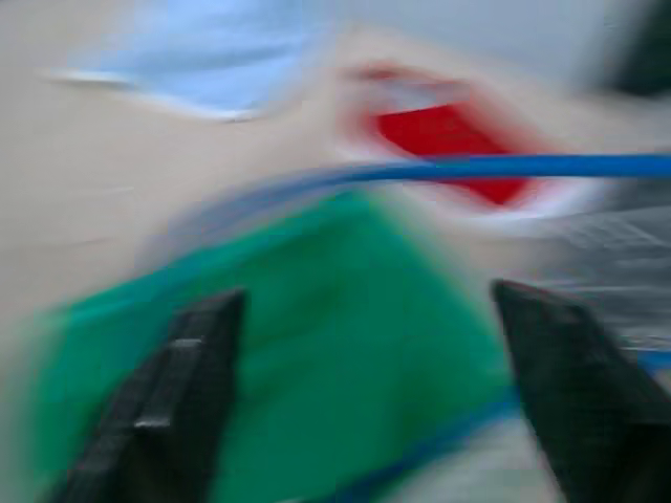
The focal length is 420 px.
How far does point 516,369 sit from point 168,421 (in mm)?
72

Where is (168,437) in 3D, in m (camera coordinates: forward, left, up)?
(0.060, 0.024, -0.027)

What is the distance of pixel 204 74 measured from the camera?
1.238 ft

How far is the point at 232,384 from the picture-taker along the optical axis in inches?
3.37

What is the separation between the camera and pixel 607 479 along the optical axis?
0.06 meters

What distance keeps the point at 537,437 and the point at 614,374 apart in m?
0.03

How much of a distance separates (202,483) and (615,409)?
0.07m

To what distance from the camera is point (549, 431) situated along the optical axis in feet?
0.25

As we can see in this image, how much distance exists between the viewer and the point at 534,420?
82 millimetres

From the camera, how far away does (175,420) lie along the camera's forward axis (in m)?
0.06

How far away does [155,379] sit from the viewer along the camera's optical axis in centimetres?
6.5

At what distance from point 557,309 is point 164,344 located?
72 mm

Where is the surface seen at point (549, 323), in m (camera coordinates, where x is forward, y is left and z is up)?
(0.076, -0.041, -0.013)

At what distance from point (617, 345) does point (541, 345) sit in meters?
0.01

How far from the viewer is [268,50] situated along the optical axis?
393 mm

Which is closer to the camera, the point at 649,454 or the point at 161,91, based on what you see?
the point at 649,454

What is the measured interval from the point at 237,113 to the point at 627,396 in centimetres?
34.9

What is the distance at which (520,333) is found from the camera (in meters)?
0.09

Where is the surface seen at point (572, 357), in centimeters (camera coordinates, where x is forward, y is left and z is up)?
(6.9, -4.1, -1.8)
